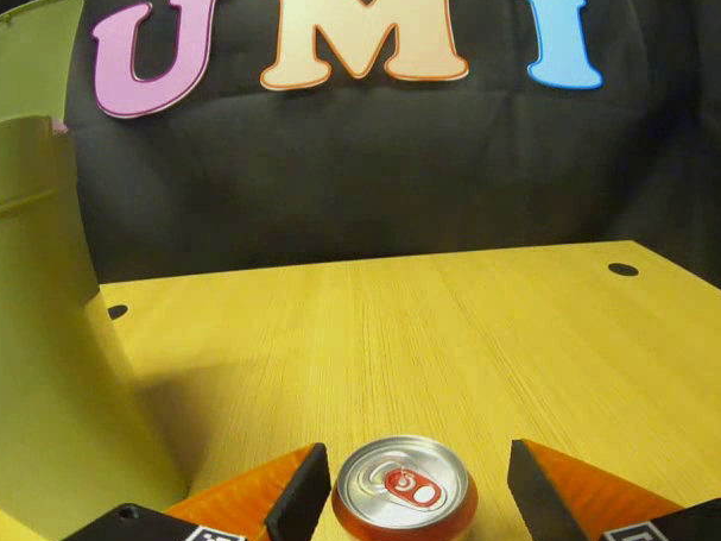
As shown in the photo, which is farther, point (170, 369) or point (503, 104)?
point (503, 104)

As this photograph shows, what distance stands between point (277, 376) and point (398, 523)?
0.280 metres

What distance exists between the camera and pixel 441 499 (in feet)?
0.376

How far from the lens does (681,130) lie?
0.483m

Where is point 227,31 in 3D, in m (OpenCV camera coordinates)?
(-0.249, -0.461, 0.493)

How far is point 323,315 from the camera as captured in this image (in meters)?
0.480

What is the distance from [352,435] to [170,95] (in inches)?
25.47

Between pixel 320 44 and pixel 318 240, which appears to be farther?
pixel 318 240

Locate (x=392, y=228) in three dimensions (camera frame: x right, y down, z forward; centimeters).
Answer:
(5.5, -8.3, 65.3)

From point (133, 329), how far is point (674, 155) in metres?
1.003

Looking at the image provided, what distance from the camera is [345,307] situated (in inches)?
19.54

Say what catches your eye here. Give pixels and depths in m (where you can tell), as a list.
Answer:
- pop can (405, 523): 0.107 m
- table (562, 352): 0.365 m
- garbage bin (4, 352)

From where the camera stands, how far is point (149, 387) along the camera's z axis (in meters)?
0.356

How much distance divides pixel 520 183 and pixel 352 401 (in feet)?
1.662

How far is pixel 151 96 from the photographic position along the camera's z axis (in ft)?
1.731

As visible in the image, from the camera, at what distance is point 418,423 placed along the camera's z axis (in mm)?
290

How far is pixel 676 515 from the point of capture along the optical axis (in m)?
0.050

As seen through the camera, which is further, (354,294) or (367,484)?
(354,294)
